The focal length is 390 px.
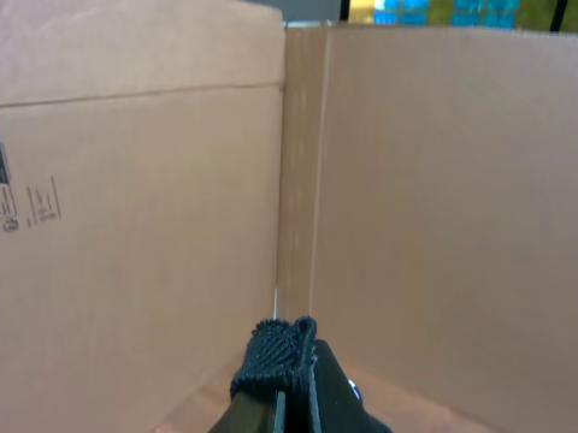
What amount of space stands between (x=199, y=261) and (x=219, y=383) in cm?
33.0

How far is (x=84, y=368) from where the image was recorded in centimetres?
59.2

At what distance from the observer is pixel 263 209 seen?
2.946ft

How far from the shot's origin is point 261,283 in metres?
0.990

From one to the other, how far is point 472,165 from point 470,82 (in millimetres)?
140

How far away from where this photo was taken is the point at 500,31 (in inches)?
23.16

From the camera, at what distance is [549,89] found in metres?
0.580

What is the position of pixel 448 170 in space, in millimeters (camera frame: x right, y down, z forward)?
(290, -84, 701)

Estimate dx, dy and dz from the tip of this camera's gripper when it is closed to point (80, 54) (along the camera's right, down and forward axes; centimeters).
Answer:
(-24.1, -21.9, 35.7)

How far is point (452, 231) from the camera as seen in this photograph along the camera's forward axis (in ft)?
2.410

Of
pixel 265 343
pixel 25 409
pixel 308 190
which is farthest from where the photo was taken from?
pixel 308 190

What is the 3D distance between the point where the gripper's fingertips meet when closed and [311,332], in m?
0.009

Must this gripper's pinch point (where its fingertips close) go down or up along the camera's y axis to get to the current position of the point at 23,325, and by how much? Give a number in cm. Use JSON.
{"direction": "down", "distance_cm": 10.1}

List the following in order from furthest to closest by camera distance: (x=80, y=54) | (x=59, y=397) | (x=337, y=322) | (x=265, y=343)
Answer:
1. (x=337, y=322)
2. (x=59, y=397)
3. (x=80, y=54)
4. (x=265, y=343)

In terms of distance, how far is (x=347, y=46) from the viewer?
0.727 metres

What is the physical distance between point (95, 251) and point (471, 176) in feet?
2.031

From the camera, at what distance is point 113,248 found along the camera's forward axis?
57.3cm

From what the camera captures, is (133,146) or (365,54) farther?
(365,54)

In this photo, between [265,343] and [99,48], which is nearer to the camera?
[265,343]

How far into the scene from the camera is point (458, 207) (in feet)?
2.340

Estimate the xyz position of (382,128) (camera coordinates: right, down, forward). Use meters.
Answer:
(0.179, -0.169, 0.742)

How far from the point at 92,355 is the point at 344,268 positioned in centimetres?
53.0

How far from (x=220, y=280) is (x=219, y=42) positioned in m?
0.466

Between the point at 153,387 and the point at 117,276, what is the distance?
0.923 feet

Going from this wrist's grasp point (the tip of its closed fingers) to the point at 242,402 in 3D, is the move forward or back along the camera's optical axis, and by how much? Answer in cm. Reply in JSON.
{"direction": "back", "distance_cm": 3.3}

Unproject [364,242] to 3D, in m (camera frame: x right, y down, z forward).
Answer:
(0.164, 0.056, 0.847)

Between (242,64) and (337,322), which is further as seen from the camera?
(337,322)
